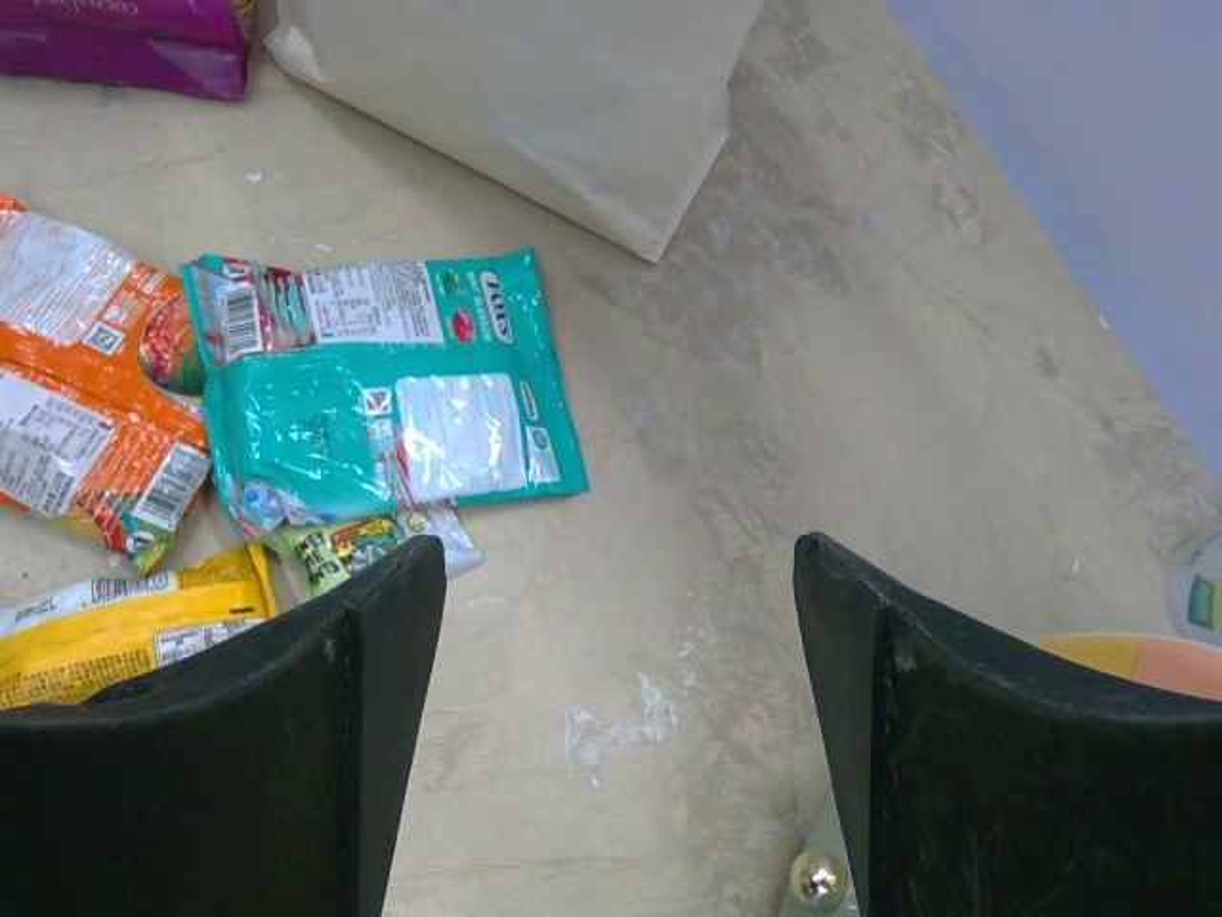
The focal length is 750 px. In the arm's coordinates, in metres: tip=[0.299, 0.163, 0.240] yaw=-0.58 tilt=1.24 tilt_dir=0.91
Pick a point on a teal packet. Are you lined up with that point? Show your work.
Teal packet: at (392, 386)
Where the gripper would land if lowered straight down: (509, 655)
Offset right in the picture: about -0.064 m
Offset up in the picture: about 0.117 m
Picture right, in the arm's axes = (cos(yaw), sin(yaw)) = (cos(-0.58), sin(-0.58)) = (0.836, -0.548)
Picture up, in the arm's axes = (-sin(yaw), cos(yaw)) = (0.548, 0.836)
Move = offset right * picture right + offset up * picture up = -0.064 * (0.836, -0.548) + 0.117 * (0.548, 0.836) = (0.011, 0.133) m
New position = tip + move = (0.299, 0.163) + (0.011, 0.133) = (0.310, 0.296) m
Length of the move = sqrt(0.011^2 + 0.133^2) = 0.133 m
Lined up (within 0.02 m)? 0.133 >= 0.02, so no
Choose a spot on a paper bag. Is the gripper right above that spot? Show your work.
Paper bag: at (587, 104)
Where the gripper would land if lowered straight down: (509, 655)
Offset right in the picture: about 0.016 m
Offset up in the picture: about 0.245 m
Picture right, in the arm's axes = (cos(yaw), sin(yaw)) = (cos(-0.58), sin(-0.58)) = (0.836, -0.548)
Picture up, in the arm's axes = (-sin(yaw), cos(yaw)) = (0.548, 0.836)
Move = offset right * picture right + offset up * picture up = 0.016 * (0.836, -0.548) + 0.245 * (0.548, 0.836) = (0.148, 0.196) m
New position = tip + move = (0.299, 0.163) + (0.148, 0.196) = (0.447, 0.359) m
Length of the move = sqrt(0.148^2 + 0.196^2) = 0.246 m
Lined up (within 0.02 m)? 0.246 >= 0.02, so no
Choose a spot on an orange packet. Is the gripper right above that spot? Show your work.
Orange packet: at (104, 457)
Where the gripper would land if lowered straight down: (509, 655)
Offset right in the picture: about -0.177 m
Offset up in the picture: about 0.073 m
Picture right, in the arm's axes = (cos(yaw), sin(yaw)) = (cos(-0.58), sin(-0.58)) = (0.836, -0.548)
Picture up, in the arm's axes = (-sin(yaw), cos(yaw)) = (0.548, 0.836)
Move = offset right * picture right + offset up * picture up = -0.177 * (0.836, -0.548) + 0.073 * (0.548, 0.836) = (-0.108, 0.158) m
New position = tip + move = (0.299, 0.163) + (-0.108, 0.158) = (0.191, 0.321) m
Length of the move = sqrt((-0.108)^2 + 0.158^2) = 0.191 m
Lined up (within 0.02 m)? 0.191 >= 0.02, so no
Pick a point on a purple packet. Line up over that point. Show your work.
Purple packet: at (176, 46)
Where the gripper would land if lowered straight down: (509, 655)
Offset right in the picture: about -0.190 m
Offset up in the picture: about 0.297 m
Picture right, in the arm's axes = (cos(yaw), sin(yaw)) = (cos(-0.58), sin(-0.58)) = (0.836, -0.548)
Picture up, in the arm's axes = (-sin(yaw), cos(yaw)) = (0.548, 0.836)
Move = offset right * picture right + offset up * picture up = -0.190 * (0.836, -0.548) + 0.297 * (0.548, 0.836) = (0.004, 0.352) m
New position = tip + move = (0.299, 0.163) + (0.004, 0.352) = (0.303, 0.515) m
Length of the move = sqrt(0.004^2 + 0.352^2) = 0.352 m
Lined up already (within 0.02 m)? 0.352 >= 0.02, so no
